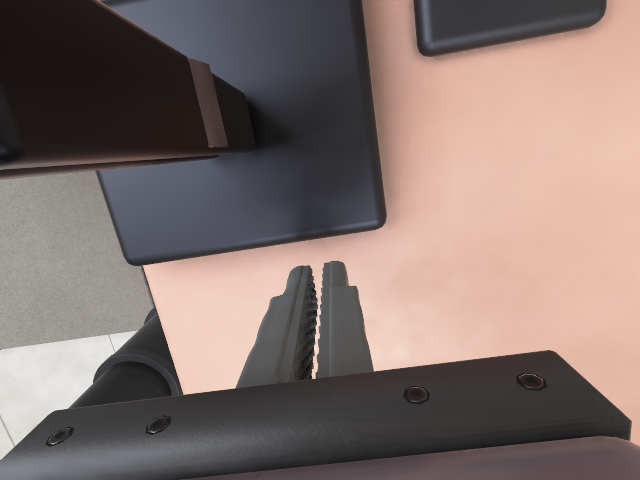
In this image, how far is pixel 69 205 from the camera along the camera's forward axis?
1.188 m

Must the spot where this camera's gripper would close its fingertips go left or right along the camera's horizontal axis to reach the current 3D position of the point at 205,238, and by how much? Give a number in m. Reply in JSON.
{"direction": "left", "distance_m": 0.066}

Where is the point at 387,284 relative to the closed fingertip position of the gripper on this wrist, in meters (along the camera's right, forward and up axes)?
(0.046, 0.047, -0.006)

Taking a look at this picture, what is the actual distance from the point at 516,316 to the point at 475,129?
0.130m

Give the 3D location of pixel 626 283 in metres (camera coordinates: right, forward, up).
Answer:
(0.204, 0.226, -0.029)

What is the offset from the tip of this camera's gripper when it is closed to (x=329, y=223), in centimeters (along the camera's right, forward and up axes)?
(0.5, 0.6, 3.3)

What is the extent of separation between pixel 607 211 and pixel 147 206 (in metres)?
0.280

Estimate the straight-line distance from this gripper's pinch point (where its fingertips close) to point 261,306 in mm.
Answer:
72

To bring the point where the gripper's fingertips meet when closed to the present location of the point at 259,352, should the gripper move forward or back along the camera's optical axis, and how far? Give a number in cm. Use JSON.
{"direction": "back", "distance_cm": 7.9}

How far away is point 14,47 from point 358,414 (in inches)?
2.94

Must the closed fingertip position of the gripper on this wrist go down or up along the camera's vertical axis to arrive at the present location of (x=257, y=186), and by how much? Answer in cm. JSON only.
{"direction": "up", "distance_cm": 5.3}

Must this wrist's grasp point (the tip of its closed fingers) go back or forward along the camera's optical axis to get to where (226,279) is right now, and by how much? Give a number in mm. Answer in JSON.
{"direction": "forward", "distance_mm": 49}

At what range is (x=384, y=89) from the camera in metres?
0.199

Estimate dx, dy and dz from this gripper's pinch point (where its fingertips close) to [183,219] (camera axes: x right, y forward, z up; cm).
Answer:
(-7.8, 0.8, 3.6)

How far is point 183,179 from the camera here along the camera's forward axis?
18.6cm

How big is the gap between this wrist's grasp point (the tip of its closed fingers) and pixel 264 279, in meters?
0.062

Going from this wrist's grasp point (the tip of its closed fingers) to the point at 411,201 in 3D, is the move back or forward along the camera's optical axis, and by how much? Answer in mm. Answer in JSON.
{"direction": "forward", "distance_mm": 32}

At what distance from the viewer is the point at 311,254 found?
0.227 m

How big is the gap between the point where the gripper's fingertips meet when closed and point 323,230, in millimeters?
30

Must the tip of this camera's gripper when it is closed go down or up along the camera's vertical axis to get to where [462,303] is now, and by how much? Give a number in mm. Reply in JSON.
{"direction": "down", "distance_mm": 20}
